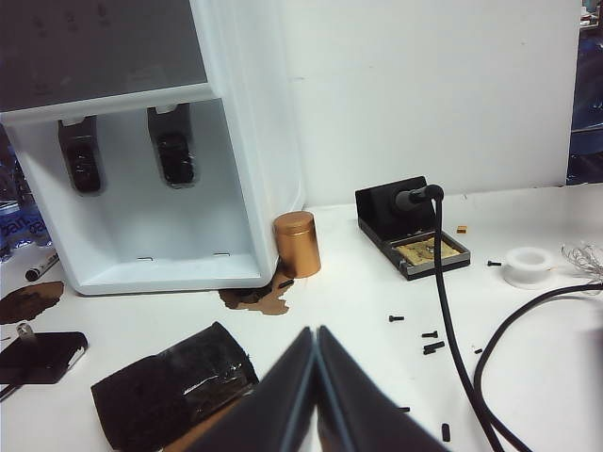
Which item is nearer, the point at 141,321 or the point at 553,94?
the point at 141,321

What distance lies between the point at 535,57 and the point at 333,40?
280 mm

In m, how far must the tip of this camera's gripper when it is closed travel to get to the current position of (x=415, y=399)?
0.244

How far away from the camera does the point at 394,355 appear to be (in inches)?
13.76

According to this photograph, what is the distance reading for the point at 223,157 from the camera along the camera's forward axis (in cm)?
48.5

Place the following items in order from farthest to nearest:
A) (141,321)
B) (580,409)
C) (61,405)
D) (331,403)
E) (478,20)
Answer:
(478,20), (141,321), (61,405), (580,409), (331,403)

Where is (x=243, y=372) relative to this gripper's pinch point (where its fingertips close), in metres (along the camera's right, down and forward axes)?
(-0.037, 0.070, 0.215)

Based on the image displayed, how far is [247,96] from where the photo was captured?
437mm

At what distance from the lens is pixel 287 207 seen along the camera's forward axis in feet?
1.893

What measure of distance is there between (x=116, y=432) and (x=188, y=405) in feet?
0.153

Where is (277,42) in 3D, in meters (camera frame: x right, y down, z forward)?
(-0.041, -0.253, 0.597)

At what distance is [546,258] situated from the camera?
40.9 cm

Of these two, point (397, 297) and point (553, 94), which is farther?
point (553, 94)

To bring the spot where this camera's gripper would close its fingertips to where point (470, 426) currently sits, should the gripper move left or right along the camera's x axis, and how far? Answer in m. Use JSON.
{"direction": "right", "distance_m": 0.115}

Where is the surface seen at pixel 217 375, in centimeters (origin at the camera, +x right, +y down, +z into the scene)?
(-6.4, 10.7, 30.5)

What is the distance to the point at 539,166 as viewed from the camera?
2.150 ft

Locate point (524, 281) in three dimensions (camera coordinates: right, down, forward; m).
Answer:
(0.206, 0.053, 0.408)

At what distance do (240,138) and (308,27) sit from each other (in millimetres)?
298

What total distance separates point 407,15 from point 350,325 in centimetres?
44.1

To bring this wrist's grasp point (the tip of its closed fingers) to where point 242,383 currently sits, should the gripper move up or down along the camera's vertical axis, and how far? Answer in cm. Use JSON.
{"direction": "down", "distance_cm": 7.6}

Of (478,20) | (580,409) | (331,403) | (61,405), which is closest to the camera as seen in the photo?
(331,403)

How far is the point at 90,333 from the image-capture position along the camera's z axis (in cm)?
44.2

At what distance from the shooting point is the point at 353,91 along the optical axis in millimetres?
650

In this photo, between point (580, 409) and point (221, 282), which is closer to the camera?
point (580, 409)

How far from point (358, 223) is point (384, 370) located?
26.8 cm

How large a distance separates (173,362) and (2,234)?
0.507m

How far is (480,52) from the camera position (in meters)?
0.598
